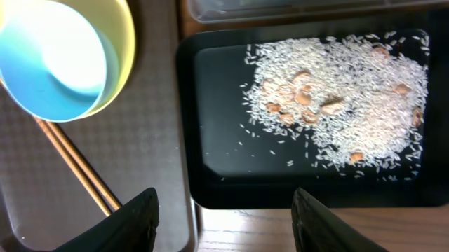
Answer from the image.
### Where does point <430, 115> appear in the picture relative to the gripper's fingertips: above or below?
above

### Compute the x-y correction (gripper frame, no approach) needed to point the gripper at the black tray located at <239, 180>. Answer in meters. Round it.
right 0.02 m; down 0.11 m

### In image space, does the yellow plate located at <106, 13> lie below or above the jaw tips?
above

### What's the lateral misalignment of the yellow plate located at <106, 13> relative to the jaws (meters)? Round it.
left 0.13 m

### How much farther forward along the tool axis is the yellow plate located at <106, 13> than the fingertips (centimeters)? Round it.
around 21 cm

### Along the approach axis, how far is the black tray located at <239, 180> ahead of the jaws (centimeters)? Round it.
around 16 cm

